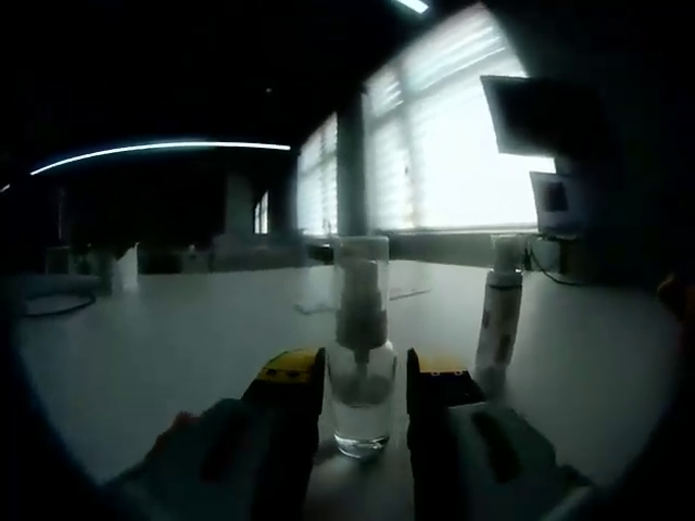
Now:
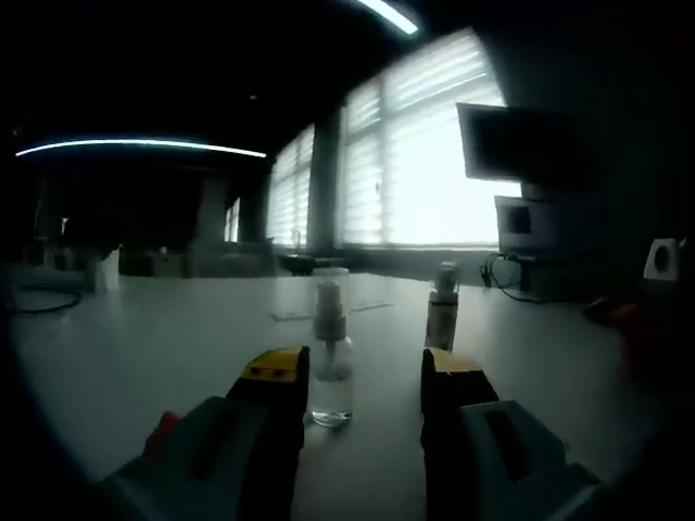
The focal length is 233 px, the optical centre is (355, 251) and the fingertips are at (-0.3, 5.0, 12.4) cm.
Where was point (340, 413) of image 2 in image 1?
[373, 439]
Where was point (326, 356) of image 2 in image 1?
[354, 370]
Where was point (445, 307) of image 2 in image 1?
[508, 291]
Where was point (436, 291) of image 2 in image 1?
[495, 272]
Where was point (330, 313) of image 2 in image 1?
[361, 307]
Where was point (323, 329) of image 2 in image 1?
[350, 330]
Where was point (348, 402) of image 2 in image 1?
[383, 424]
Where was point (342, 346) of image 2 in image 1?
[378, 353]
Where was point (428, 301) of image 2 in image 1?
[485, 284]
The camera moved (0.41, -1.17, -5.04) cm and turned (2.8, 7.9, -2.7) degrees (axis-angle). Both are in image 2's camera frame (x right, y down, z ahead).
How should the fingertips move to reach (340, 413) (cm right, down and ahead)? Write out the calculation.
Match in image 1: (373, 439)
Lens distortion: too large to triangulate
Depth by eye ≈ 14.5 cm
Right of the camera ≈ -1.2 cm
Down from the camera ≈ 12.3 cm
From the fingertips = (right, down, depth) - fingertips = (-1.2, 12.3, 14.5) - (-0.3, 5.0, 12.4) = (-0.9, 7.3, 2.1) cm
Between the fingers? no
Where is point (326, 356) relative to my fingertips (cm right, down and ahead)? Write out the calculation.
Match in image 1: (354, 370)
Lens distortion: small
Without the rotation = (354, 370) rotated by (-2.8, -7.9, 2.7) degrees = (315, 385)
Disparity in y = 385 - 356 = 29 px
Pixels from centre = 385 - 251 = 134 px
Depth = (focal length × move down - pixels from centre × move ahead) / disparity = (233 × (-1.17) - 134 × (-5.04)) / 29 = (-272.61 - (-675.36)) / 29 = 402.75 / 29 = 13.9 cm
Right of the camera ≈ -1.9 cm
Down from the camera ≈ 6.8 cm
From the fingertips = (right, down, depth) - fingertips = (-1.9, 6.8, 13.9) - (-0.3, 5.0, 12.4) = (-1.6, 1.8, 1.5) cm
Between the fingers? maybe
